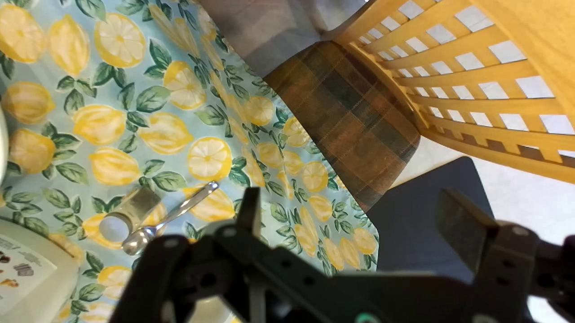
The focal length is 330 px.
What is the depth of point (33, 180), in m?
0.55
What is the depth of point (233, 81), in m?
0.77
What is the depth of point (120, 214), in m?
0.46
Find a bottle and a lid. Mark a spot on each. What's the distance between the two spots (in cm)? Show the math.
Bottle: at (38, 267), depth ≈ 52.0 cm
Lid: at (114, 224), depth ≈ 46.0 cm
Gap in the image plane ≈ 17.1 cm
Depth gap = 52.0 - 46.0 = 6.0 cm
Distance = sqrt(gap in the image plane^2 + depth gap^2) = sqrt(17.1^2 + 6.0^2) = 18.1 cm
